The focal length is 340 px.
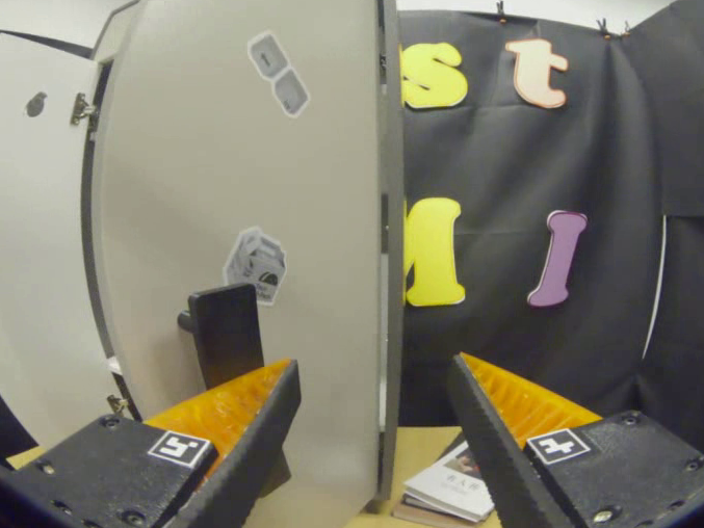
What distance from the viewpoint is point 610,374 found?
756mm

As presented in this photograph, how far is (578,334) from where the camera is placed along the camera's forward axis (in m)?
0.77

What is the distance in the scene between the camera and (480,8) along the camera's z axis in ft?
2.20

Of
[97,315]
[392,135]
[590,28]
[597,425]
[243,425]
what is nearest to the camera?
[597,425]

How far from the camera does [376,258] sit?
1.006 ft

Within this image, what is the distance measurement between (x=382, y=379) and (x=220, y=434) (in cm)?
27.0

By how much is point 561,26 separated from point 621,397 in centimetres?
139.0

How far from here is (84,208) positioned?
413 mm

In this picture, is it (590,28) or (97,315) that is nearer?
(97,315)

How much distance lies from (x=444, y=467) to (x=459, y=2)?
1.38m

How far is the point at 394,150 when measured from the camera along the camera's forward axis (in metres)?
0.29

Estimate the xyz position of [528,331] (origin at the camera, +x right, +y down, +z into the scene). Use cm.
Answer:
(47.4, 21.8, 79.8)

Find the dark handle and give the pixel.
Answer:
[227,335]

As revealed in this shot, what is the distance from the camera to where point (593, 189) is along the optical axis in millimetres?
694

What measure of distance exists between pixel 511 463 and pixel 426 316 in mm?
782

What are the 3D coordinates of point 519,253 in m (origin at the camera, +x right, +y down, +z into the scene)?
(0.422, -0.024, 0.766)

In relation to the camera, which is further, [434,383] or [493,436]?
[434,383]

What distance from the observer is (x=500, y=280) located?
2.581 ft

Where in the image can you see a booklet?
(452, 491)
